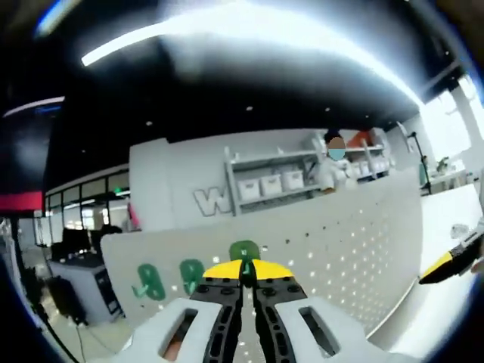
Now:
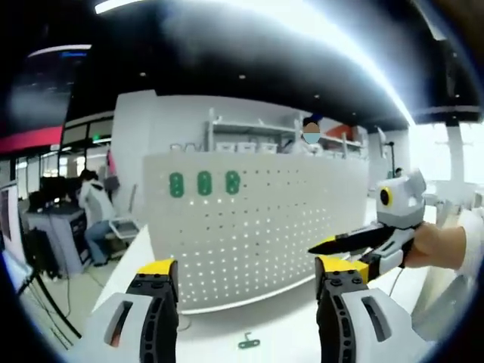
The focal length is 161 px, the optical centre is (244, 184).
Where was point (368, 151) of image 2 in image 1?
[390, 150]
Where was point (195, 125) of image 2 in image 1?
[214, 168]
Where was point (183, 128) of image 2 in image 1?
[202, 172]
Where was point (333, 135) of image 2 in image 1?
[354, 145]
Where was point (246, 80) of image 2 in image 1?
[254, 111]
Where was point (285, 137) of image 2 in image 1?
[308, 161]
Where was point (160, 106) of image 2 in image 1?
[174, 153]
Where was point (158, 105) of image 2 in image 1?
[171, 152]
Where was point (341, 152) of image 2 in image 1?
[366, 161]
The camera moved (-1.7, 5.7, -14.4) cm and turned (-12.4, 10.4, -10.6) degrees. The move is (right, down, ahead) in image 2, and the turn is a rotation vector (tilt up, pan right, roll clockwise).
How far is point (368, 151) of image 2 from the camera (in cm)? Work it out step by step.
In image 1: (390, 150)
Lens distortion: too large to triangulate
Depth ≈ 413.5 cm
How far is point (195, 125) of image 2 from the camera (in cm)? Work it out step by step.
In image 1: (214, 168)
Lens distortion: too large to triangulate
Depth ≈ 259.5 cm
